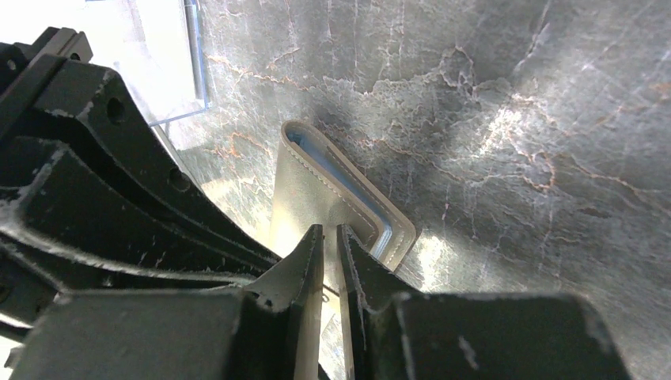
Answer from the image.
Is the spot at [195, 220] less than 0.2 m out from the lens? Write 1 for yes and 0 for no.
1
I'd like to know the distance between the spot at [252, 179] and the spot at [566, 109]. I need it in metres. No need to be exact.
0.22
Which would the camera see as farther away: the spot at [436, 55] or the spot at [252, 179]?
spot at [252, 179]
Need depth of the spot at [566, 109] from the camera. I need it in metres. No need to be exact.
0.08
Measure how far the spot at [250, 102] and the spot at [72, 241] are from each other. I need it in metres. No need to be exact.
0.15
